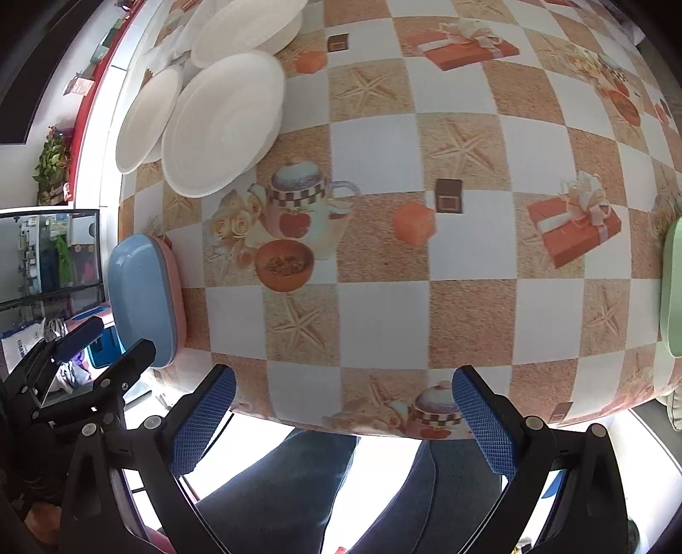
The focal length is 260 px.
distance from the surface at (484, 425) to the surface at (321, 331) ... 114 mm
distance from camera to the surface at (552, 285) ... 121 mm
deeper of the surface at (321, 331) and the surface at (484, 425) ... The surface at (321, 331)
